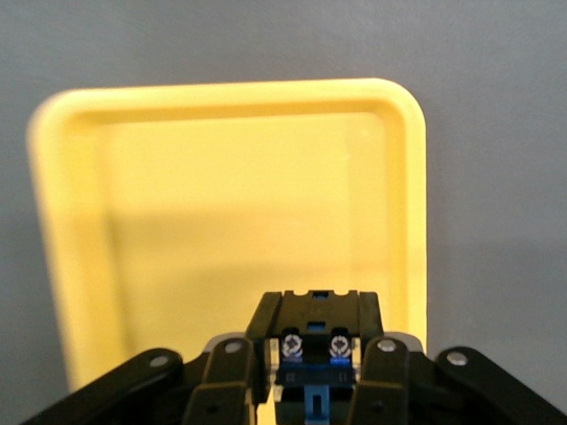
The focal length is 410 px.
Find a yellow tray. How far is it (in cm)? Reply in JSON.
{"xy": [191, 200], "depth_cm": 31.2}
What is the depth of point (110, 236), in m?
0.31
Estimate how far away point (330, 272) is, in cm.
33.0
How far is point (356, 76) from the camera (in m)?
0.31
